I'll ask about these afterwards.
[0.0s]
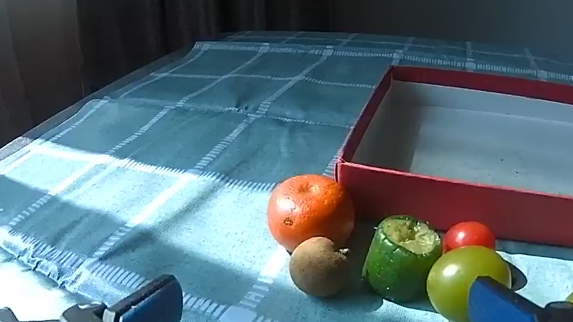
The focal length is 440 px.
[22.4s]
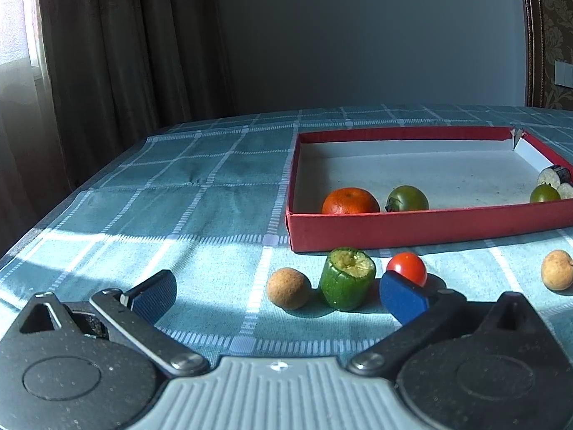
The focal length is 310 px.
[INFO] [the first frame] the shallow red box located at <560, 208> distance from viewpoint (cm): 20
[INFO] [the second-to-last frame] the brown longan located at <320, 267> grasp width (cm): 3
